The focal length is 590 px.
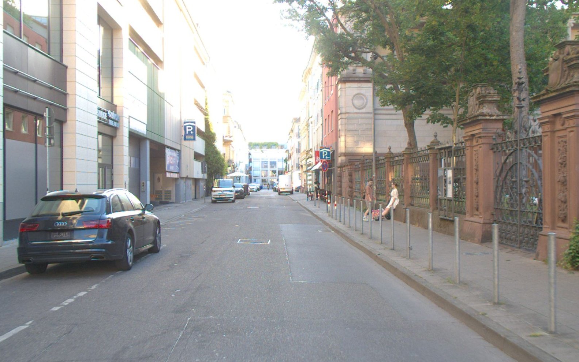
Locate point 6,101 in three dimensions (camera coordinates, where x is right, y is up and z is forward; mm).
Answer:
(-7350, 1973, 15270)

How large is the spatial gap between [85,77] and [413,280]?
16.1m

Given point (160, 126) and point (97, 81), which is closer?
point (97, 81)

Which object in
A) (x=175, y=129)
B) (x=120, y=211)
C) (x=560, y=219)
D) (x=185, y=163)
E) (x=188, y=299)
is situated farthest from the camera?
(x=185, y=163)

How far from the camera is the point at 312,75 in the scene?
65283 millimetres

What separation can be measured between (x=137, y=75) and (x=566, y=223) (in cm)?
2531

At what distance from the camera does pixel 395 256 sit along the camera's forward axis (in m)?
12.3

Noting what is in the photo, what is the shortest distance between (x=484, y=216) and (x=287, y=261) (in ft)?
16.1

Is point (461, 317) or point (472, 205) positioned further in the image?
point (472, 205)

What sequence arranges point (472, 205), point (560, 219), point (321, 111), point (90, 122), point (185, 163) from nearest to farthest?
point (560, 219) → point (472, 205) → point (90, 122) → point (185, 163) → point (321, 111)

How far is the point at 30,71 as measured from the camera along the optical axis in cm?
1745

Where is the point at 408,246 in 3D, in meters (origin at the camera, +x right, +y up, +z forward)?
(2.80, -1.47, 13.97)

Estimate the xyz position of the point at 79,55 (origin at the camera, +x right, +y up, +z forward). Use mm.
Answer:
(-7413, 4234, 20845)

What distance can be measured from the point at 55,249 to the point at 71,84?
11999 millimetres

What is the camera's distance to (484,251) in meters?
12.2

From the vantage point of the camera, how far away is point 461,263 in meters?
10.7

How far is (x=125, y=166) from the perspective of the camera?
1079 inches

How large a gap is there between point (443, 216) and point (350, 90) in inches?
968

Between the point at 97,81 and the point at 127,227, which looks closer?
the point at 127,227

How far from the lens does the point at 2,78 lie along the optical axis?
1476cm

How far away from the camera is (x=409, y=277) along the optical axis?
9921 mm

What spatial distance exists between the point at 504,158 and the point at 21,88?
13026 mm

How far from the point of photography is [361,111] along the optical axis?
132 feet
